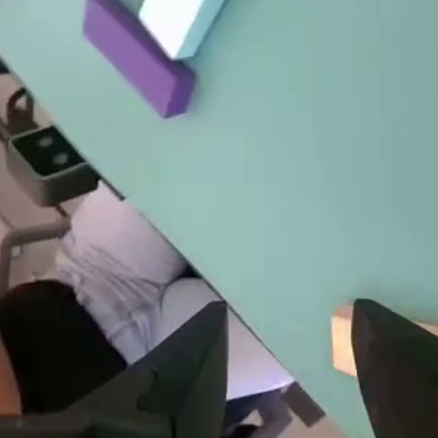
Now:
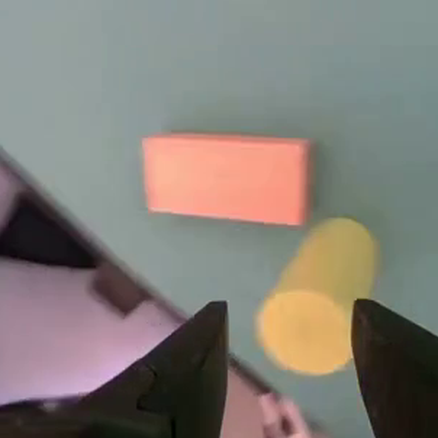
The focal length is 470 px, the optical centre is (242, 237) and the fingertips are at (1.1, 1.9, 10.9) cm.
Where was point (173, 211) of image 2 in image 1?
[344, 369]
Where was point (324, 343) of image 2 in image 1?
out of view
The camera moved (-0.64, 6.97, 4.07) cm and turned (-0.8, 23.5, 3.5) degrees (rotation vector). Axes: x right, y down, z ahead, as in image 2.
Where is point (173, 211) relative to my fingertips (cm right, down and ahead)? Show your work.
In image 1: (344, 369)
Lens distortion: small
Corrected for the turn = (344, 369) rotated by (0.8, -23.5, -3.5) degrees = (156, 361)
Parallax in y = 361 − 211 = 150 px
Pixels from centre = 361 − 237 = 124 px
Depth = (focal length × move down − pixels from centre × move ahead) / parallax = (470 × 6.97 − 124 × 4.07) / 150 = (3275.9 − 504.68) / 150 = 2771.22 / 150 = 18.5 cm
Right of the camera = (x − centre x) × depth / focal length = (173 − 242) × 18.5 / 470 = -2.7 cm
Down from the camera = (y − centre y) × depth / focal length = (211 − 237) × 18.5 / 470 = -1.0 cm
From the fingertips = (right, down, depth) − fingertips = (-2.7, -1.0, 18.5) − (1.1, 1.9, 10.9) = (-3.8, -2.9, 7.6) cm
Would the fingertips close on that exact spot? no
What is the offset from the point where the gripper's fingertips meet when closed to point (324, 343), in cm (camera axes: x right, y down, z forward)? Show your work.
In image 1: out of view, so can't triangulate
Depth by eye ≈ 13.9 cm
Right of the camera = (x − centre x) × depth / focal length = (324 − 242) × 13.9 / 470 = 2.4 cm
Down from the camera = (y − centre y) × depth / focal length = (343 − 237) × 13.9 / 470 = 3.1 cm
From the fingertips = (right, down, depth) − fingertips = (2.4, 3.1, 13.9) − (1.1, 1.9, 10.9) = (1.3, 1.2, 3.0) cm
Would the fingertips close on that exact spot? no
